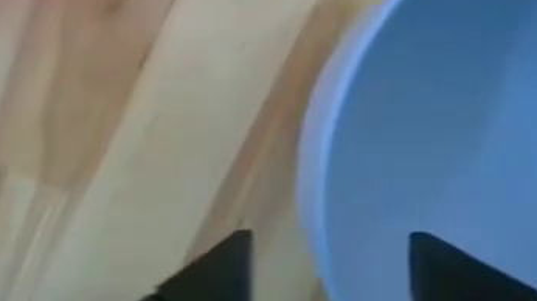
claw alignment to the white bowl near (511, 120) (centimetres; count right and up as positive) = +8.0, +0.3
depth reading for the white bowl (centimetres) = 20.2
